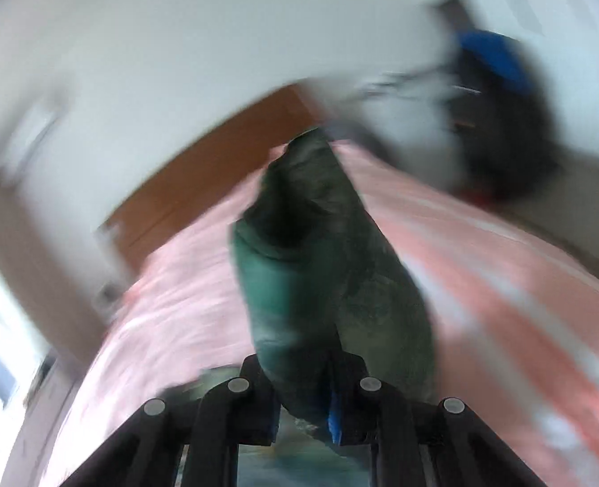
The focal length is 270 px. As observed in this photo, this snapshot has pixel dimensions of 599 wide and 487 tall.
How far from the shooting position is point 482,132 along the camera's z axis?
1.23m

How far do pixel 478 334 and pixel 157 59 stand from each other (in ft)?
7.03

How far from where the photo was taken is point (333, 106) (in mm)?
1723

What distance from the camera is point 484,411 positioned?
189mm

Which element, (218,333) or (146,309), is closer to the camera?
(218,333)

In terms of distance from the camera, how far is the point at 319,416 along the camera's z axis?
81mm

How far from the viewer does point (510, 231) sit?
1.197ft

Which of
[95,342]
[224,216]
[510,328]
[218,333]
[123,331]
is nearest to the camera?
[510,328]

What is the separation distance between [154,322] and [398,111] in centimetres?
160.3

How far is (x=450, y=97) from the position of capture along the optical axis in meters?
1.34

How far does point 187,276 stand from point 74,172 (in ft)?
5.03

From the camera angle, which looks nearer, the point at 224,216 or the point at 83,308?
the point at 224,216

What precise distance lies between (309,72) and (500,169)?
138.2cm

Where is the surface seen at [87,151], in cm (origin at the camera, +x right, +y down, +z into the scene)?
(-160.3, -73.5, 152.9)

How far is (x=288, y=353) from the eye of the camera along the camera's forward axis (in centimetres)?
7.6

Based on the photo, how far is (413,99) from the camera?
1.33 meters

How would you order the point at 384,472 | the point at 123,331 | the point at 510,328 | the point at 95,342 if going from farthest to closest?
the point at 95,342
the point at 123,331
the point at 510,328
the point at 384,472

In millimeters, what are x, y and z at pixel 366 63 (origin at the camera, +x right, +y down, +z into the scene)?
(481, -1315, 1622)

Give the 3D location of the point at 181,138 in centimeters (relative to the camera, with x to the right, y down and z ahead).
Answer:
(-79.7, -72.6, 163.8)

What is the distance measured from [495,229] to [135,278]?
85.08 inches

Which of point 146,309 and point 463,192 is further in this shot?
point 463,192

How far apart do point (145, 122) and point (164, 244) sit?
879 millimetres

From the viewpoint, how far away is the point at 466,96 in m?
1.14
